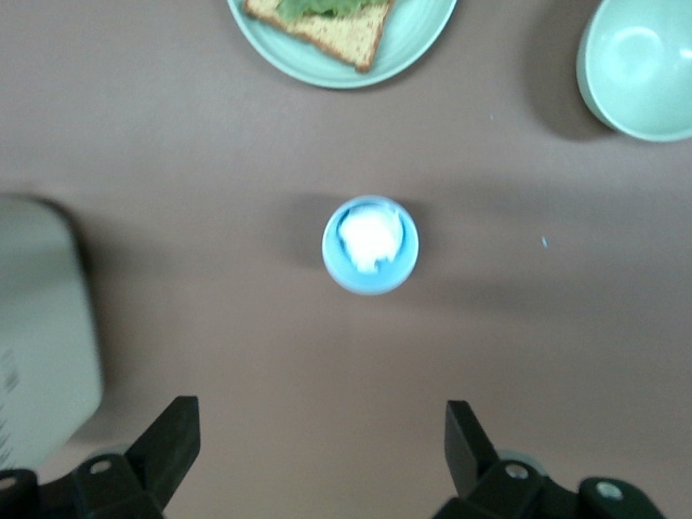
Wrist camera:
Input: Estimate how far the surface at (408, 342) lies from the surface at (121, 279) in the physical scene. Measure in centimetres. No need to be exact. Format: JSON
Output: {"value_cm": 31}
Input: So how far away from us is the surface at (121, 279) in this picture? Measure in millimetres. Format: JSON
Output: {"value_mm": 441}
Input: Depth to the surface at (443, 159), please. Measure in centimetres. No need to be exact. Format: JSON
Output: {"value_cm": 40}
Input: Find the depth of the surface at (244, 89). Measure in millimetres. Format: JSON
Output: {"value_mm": 388}
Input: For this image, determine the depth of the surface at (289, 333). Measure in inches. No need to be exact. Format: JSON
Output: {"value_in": 18}
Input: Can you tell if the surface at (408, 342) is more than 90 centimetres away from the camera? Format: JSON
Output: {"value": false}
